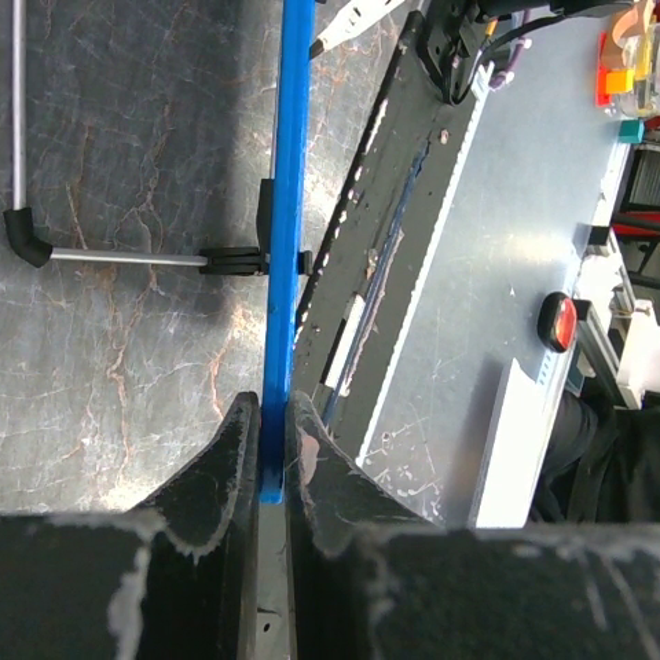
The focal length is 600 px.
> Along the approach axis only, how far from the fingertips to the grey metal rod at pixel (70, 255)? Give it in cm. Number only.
11.1
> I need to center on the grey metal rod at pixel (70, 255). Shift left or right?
left
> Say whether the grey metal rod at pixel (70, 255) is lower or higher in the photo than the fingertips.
higher
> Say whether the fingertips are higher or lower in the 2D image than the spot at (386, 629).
higher
